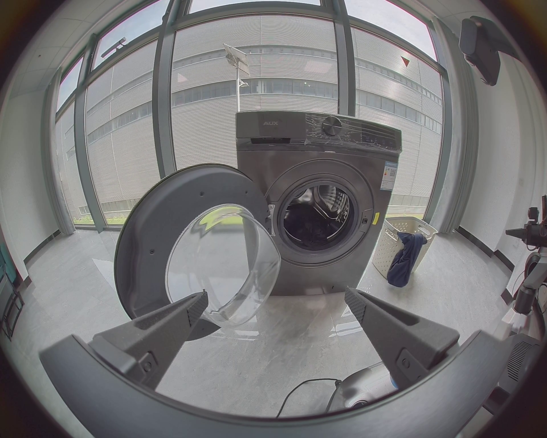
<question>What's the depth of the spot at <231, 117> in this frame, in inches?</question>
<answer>about 39.3 inches</answer>
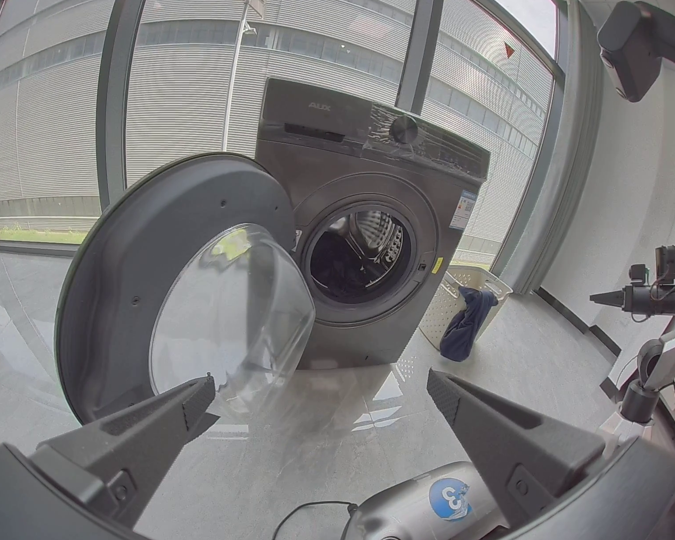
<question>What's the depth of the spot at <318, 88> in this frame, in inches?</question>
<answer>about 14.3 inches</answer>
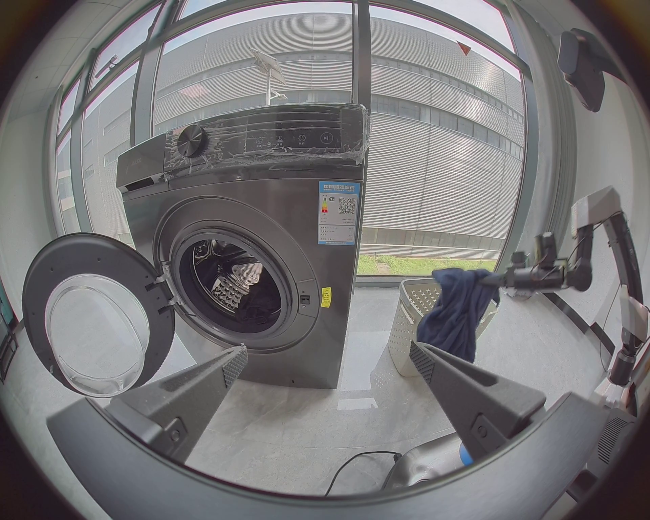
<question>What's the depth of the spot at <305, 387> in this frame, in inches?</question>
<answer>about 22.6 inches</answer>
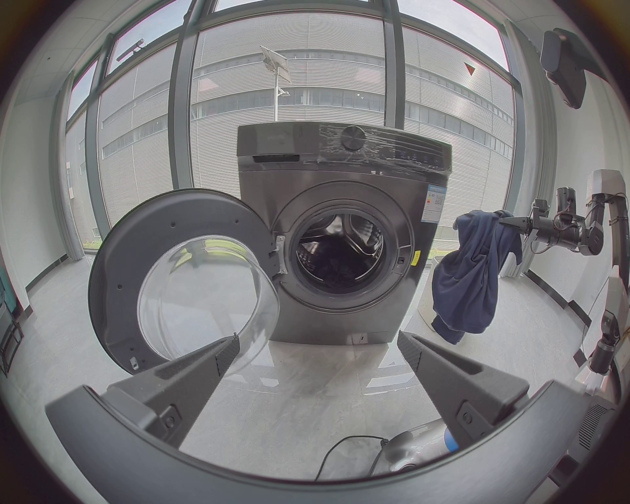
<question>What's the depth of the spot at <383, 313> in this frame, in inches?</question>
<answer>about 24.1 inches</answer>
